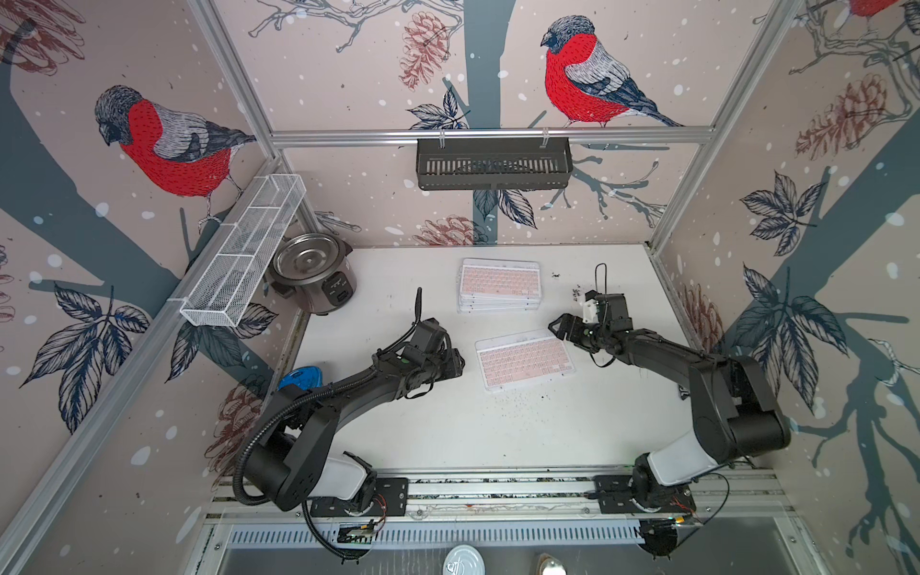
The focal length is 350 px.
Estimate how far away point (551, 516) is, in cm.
72.6
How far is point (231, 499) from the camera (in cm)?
75.8
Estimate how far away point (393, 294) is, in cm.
109.5
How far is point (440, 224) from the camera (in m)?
1.213
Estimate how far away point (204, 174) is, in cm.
75.1
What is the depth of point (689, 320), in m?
1.086
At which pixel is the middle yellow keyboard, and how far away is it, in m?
(501, 306), 1.058 m
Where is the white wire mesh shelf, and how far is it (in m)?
(236, 261), 0.773 m
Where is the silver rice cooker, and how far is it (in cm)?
(313, 269), 100.6 cm
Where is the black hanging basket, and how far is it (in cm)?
(442, 164), 95.7 cm
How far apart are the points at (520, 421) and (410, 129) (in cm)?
82.4
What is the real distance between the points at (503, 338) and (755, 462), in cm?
66.6
